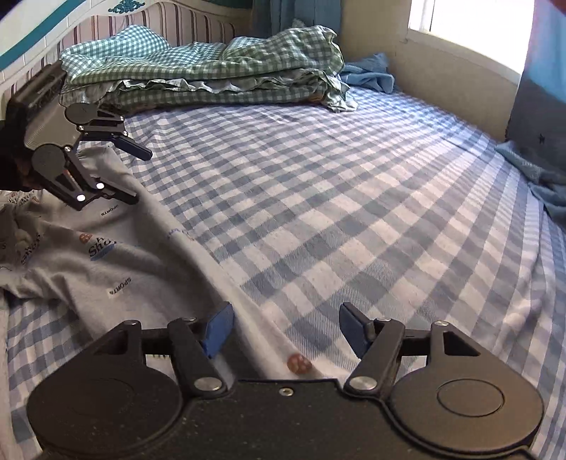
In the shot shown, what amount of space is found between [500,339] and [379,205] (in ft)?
0.699

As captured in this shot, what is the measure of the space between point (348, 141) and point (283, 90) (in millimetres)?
227

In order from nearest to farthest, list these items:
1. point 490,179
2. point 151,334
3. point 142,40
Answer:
point 151,334 < point 490,179 < point 142,40

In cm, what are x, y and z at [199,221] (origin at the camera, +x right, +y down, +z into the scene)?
(-9.4, -2.3, 27.2)

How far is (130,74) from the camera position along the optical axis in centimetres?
47.4

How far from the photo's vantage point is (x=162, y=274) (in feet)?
0.649

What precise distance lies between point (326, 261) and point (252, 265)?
2.67 inches

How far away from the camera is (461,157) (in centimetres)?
46.8

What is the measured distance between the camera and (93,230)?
0.807ft

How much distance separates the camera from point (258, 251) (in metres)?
0.248

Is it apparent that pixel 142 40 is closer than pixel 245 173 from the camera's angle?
No

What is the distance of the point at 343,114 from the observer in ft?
1.785

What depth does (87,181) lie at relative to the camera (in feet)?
0.696

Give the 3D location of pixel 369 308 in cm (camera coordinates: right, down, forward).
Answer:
(6.9, 5.5, 21.0)

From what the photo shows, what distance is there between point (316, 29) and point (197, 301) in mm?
677

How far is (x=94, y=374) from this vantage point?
1.91 inches

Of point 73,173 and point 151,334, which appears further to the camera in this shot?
point 73,173

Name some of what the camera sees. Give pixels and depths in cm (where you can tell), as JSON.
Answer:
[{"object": "pants", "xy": [117, 258], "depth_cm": 20.7}, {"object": "green checked quilt", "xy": [219, 67], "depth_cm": 50.2}, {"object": "headboard", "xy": [149, 22]}]
